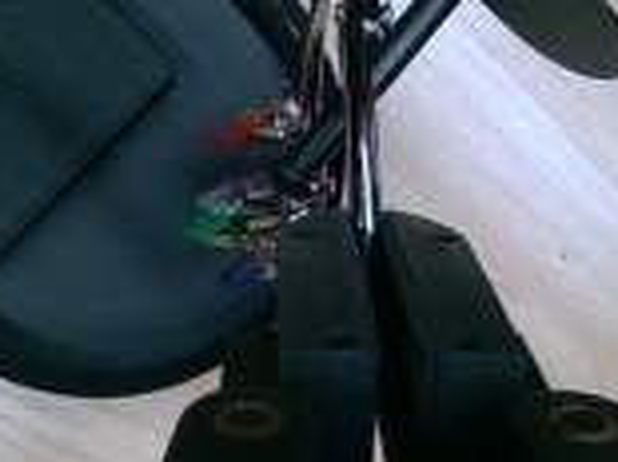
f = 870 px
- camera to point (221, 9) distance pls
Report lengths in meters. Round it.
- approximately 0.29 meters
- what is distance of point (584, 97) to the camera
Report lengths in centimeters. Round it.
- approximately 32 centimeters
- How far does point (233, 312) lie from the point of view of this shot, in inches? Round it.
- approximately 12 inches
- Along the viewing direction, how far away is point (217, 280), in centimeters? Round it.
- approximately 30 centimeters
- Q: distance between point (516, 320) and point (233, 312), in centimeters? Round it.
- approximately 10 centimeters
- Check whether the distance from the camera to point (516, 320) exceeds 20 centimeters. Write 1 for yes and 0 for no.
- 1
